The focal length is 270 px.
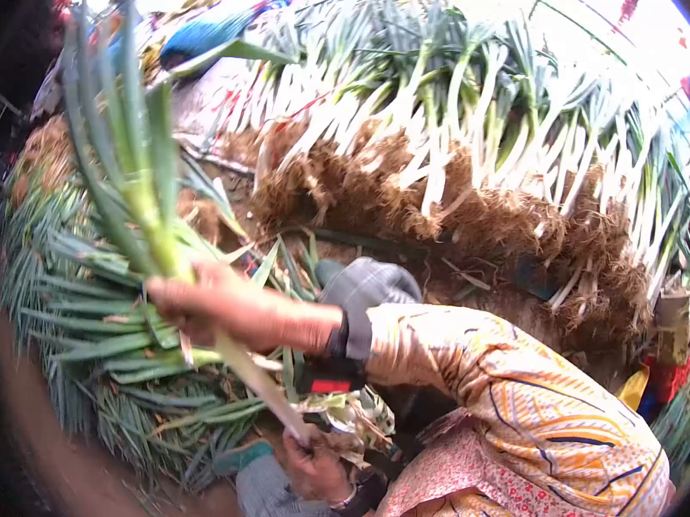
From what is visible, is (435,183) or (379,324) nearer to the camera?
(379,324)

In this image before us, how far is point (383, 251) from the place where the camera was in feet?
2.540

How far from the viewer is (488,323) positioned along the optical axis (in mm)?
238

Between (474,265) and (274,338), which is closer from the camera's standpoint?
(274,338)

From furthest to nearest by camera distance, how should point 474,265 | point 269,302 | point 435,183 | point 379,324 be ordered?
point 474,265 > point 435,183 > point 379,324 > point 269,302

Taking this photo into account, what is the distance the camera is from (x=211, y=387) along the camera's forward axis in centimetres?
66.5

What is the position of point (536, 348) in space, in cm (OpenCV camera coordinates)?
(18.5, 8.9, 19.8)

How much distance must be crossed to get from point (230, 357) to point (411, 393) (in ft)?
0.753

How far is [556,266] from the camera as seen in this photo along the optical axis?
0.665 meters

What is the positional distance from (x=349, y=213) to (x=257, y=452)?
30.59 inches

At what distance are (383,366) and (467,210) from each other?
0.532 meters

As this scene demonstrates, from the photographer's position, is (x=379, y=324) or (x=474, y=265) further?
(x=474, y=265)

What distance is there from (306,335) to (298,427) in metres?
0.172

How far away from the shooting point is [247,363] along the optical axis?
0.770ft

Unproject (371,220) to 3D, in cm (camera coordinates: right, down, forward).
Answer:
(7.6, -10.8, 75.2)

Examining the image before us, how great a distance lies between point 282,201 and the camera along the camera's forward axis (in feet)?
2.536

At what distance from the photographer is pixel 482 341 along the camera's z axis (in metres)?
0.223

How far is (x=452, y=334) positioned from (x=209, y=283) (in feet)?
0.724

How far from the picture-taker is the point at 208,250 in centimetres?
65.6

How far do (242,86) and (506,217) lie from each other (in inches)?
43.92

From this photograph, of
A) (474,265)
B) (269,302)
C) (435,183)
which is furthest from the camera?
(474,265)

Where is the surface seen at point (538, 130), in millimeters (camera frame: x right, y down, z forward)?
(559, -370, 548)

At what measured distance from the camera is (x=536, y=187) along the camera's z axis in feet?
1.795
